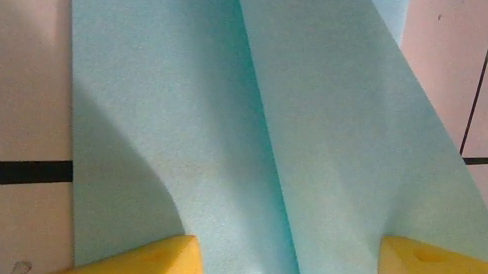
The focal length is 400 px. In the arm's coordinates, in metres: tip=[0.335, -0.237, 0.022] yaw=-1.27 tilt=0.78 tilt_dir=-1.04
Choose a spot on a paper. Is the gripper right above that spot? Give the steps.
Paper: pixel (264, 98)
Spot straight below the gripper: (247, 228)
Offset right in the picture: about 0.003 m
Offset up in the picture: about 0.036 m
Picture right, in the arm's axes = (cos(yaw), sin(yaw)) = (cos(-1.27), sin(-1.27)) = (0.296, -0.955)
Picture up, in the arm's axes = (-sin(yaw), cos(yaw)) = (0.955, 0.296)
Move = offset right * picture right + offset up * picture up = 0.003 * (0.296, -0.955) + 0.036 * (0.955, 0.296) = (0.035, 0.008) m
Goal = tip + move = (0.335, -0.237) + (0.035, 0.008) = (0.370, -0.229) m
Length of the move = sqrt(0.035^2 + 0.008^2) = 0.036 m
Lined up (within 0.02 m)? 0.036 >= 0.02, so no
